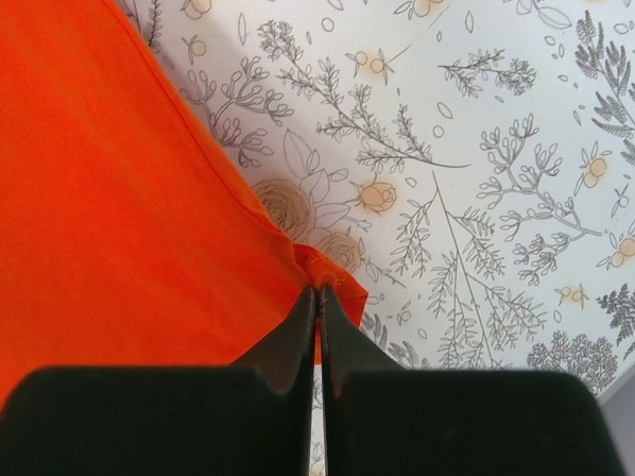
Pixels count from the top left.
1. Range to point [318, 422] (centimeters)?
4.8 centimeters
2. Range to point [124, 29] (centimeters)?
18.3 centimeters
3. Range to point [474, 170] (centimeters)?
23.3 centimeters
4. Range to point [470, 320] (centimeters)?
25.4 centimeters
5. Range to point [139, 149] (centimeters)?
19.0 centimeters
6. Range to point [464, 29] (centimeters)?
21.5 centimeters
